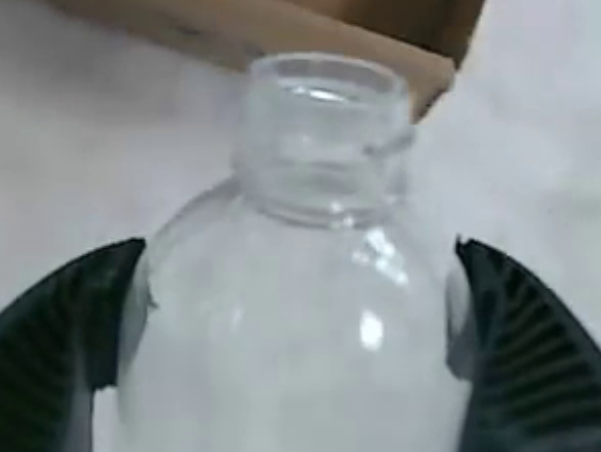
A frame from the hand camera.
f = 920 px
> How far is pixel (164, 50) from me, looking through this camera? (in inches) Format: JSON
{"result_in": 9.9}
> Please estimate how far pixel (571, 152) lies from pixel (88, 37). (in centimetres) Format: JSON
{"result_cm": 13.8}
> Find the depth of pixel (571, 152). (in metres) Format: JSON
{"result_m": 0.260}
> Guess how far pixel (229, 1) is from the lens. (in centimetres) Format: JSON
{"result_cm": 19.4}
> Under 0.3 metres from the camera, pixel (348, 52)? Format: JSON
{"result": true}
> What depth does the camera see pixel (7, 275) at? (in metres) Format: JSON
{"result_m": 0.240}
